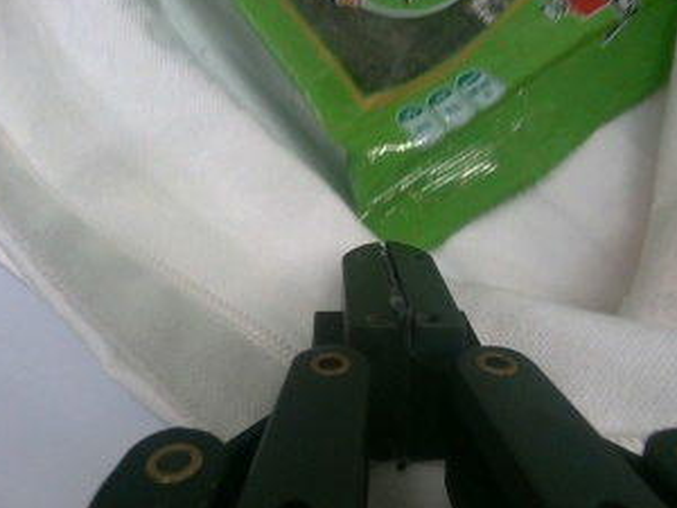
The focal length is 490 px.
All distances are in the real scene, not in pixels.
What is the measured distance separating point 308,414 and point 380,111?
8.7 centimetres

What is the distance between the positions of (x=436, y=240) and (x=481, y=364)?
0.07m

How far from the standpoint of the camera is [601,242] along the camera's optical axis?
137 millimetres

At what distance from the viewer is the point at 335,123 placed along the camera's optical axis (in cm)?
12.5

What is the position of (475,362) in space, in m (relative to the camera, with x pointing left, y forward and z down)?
(-0.020, 0.070, 0.016)

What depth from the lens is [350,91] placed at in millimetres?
128

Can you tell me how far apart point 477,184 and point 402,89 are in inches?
1.27

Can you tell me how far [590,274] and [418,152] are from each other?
2.36 inches

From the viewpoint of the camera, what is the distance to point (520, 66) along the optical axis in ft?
0.42

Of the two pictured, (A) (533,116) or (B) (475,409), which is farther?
(A) (533,116)

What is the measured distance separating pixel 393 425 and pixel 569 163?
0.10 m

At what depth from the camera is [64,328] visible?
14.2 centimetres

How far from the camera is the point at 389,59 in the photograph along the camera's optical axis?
0.431ft

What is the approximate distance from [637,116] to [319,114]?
97 mm

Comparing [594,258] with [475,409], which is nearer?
[475,409]

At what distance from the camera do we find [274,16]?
13.4cm

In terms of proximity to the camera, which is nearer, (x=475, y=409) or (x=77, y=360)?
(x=475, y=409)

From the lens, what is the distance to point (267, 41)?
132 millimetres

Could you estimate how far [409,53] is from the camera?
0.13m

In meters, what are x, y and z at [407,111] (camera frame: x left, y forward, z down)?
(-0.018, 0.125, -0.036)

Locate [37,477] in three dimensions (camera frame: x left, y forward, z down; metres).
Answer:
(0.083, 0.134, 0.062)
